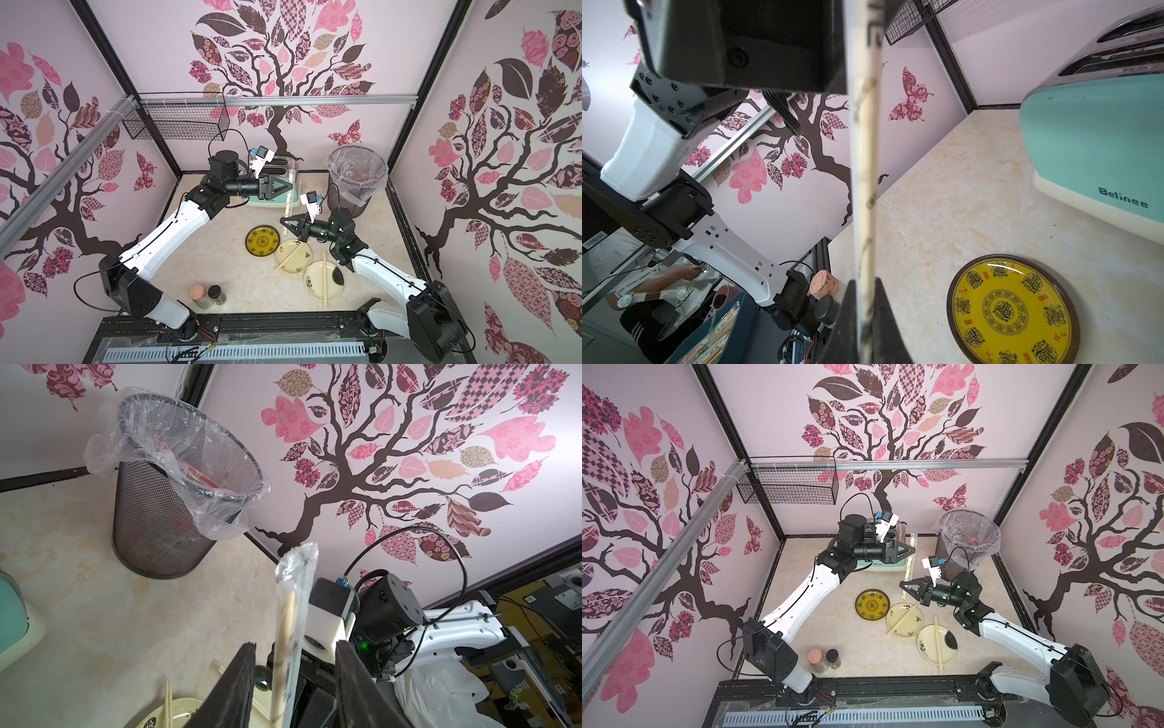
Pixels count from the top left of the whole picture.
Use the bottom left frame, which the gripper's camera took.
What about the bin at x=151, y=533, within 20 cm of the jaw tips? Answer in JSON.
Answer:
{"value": false}
